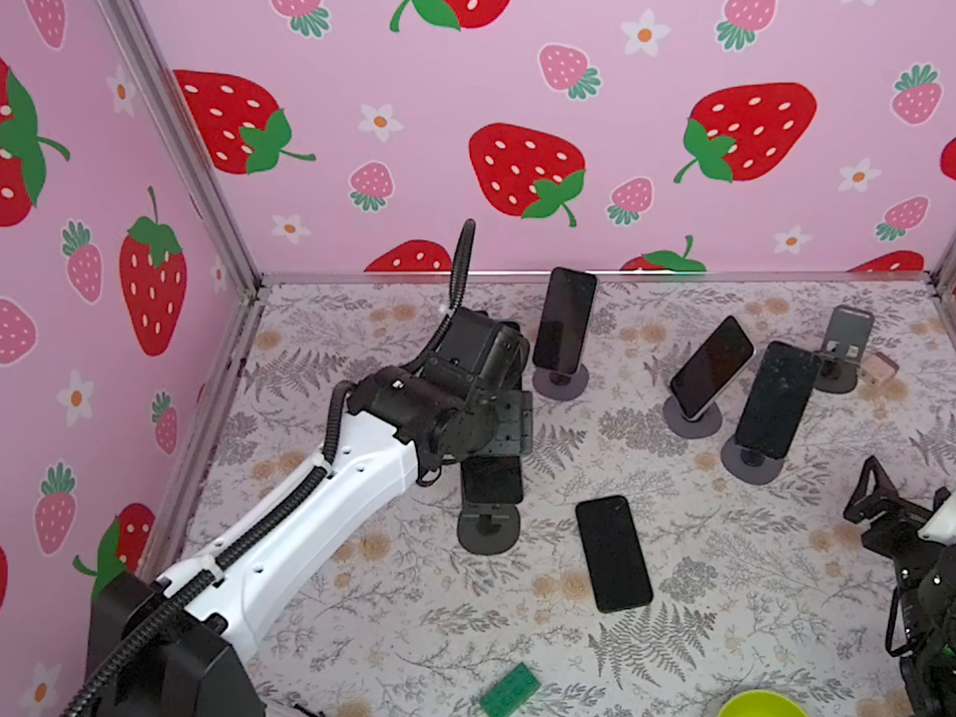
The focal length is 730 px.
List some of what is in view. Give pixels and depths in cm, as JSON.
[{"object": "black phone on right stand", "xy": [779, 395], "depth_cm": 93.8}, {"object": "grey round right phone stand", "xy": [759, 469], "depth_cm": 100.3}, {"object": "grey back centre stand", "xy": [557, 385], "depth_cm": 110.1}, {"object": "green lego brick", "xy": [500, 703], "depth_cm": 80.6}, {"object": "grey centre phone stand", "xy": [688, 430], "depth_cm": 103.9}, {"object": "black phone", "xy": [562, 329], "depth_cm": 113.3}]
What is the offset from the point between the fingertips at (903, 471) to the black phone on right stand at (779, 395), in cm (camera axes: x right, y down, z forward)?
-11.3, -8.1, 10.0
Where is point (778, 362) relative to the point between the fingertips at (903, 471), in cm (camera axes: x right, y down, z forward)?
-11.5, -12.3, 9.5
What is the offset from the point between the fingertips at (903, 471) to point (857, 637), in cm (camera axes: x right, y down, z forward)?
-4.4, 20.0, 2.3
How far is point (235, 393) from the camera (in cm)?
109.9
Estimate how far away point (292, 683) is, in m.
0.831
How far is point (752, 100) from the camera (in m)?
1.028
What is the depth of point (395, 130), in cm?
106.2
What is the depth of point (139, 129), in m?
0.970
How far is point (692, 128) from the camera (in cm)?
106.3
